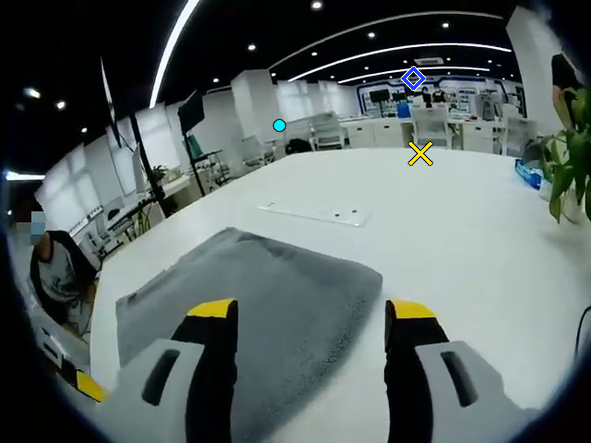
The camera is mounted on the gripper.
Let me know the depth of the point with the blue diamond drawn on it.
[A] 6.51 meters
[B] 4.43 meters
B
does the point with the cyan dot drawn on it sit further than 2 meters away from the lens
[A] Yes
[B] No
A
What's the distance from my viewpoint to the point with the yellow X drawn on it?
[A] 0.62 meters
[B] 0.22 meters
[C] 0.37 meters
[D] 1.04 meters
A
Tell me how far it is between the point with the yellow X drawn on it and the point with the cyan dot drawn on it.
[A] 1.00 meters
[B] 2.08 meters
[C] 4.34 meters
C
